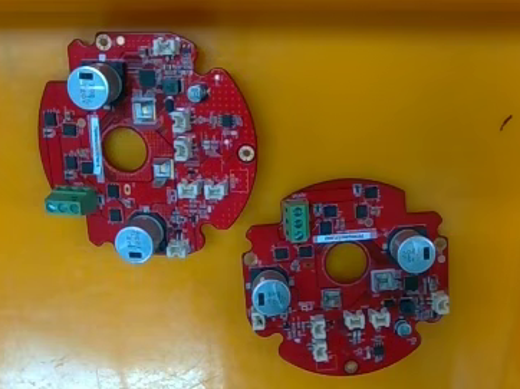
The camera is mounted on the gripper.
> dist the capacitor at x=89, y=88 to the green terminal block at x=61, y=203?
(A) 1.9 inches
(B) 1.0 inches
A
> Let's figure out how wide the round red circuit board at x=405, y=269 is.
(A) 6.2 inches
(B) 3.6 inches
(C) 10.6 inches
B
> To pick up the capacitor at x=89, y=88, how wide is it across in inches?
0.8 inches
> Guess how far the green terminal block at x=61, y=203 is from the lens.
(A) 8.9 inches
(B) 1.9 inches
(C) 3.1 inches
(D) 5.3 inches
A
> wondering how long the green terminal block at x=61, y=203 is
(A) 0.8 inches
(B) 1.7 inches
(C) 0.4 inches
A
